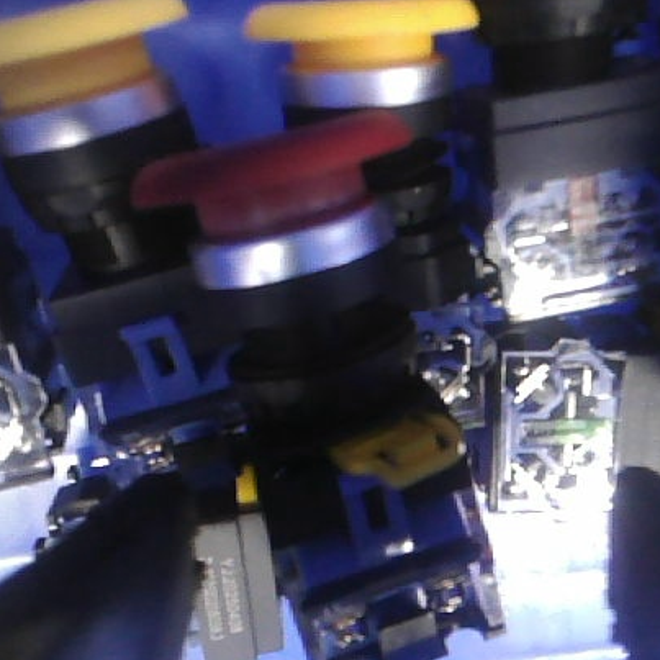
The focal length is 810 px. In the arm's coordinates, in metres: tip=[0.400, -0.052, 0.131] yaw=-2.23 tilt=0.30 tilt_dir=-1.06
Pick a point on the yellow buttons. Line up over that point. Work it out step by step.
Yellow buttons: pixel (361, 23)
Spot straight below the gripper: (380, 549)
Offset right in the picture ~ -0.006 m
Offset up in the picture ~ 0.079 m
Picture right, in the arm's axes = (cos(yaw), sin(yaw)) = (cos(-2.23), sin(-2.23)) = (-0.612, -0.790)
Picture up, in the arm's axes = (-sin(yaw), cos(yaw)) = (0.790, -0.612)
Move = offset right * picture right + offset up * picture up = -0.006 * (-0.612, -0.790) + 0.079 * (0.790, -0.612) = (0.066, -0.044) m
Goal = tip + move = (0.400, -0.052) + (0.066, -0.044) = (0.466, -0.096) m
Length of the move = sqrt(0.066**2 + (-0.044)**2) = 0.079 m
Lined up before moving (within 0.02 m)? 0.079 >= 0.02, so no
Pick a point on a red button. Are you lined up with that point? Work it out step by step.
Red button: pixel (279, 166)
Spot straight below the gripper: (380, 549)
Offset right in the picture ~ -0.018 m
Offset up in the picture ~ 0.056 m
Picture right, in the arm's axes = (cos(yaw), sin(yaw)) = (cos(-2.23), sin(-2.23)) = (-0.612, -0.790)
Picture up, in the arm's axes = (-sin(yaw), cos(yaw)) = (0.790, -0.612)
Move = offset right * picture right + offset up * picture up = -0.018 * (-0.612, -0.790) + 0.056 * (0.790, -0.612) = (0.055, -0.020) m
Goal = tip + move = (0.400, -0.052) + (0.055, -0.020) = (0.455, -0.072) m
Length of the move = sqrt(0.055**2 + (-0.020)**2) = 0.059 m
Lined up (within 0.02 m)? 0.059 >= 0.02, so no
